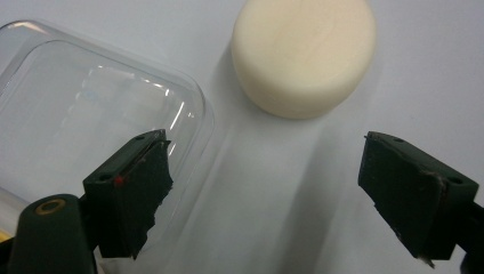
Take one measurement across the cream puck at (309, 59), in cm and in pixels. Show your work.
Physical size ≈ 5.9 cm
Edges: (233, 59), (371, 59)
Apparent size = 371 − 233 = 138 px
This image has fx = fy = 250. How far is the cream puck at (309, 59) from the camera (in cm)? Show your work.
Depth = focal length × physical size / apparent size = 250 × 5.9 / 138 = 10.7 cm
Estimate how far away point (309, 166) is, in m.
0.129
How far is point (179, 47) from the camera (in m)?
0.153
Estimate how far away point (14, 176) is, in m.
0.142
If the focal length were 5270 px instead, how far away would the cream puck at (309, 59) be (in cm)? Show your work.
Depth = focal length × physical size / apparent size = 5270 × 5.9 / 138 = 225.3 cm
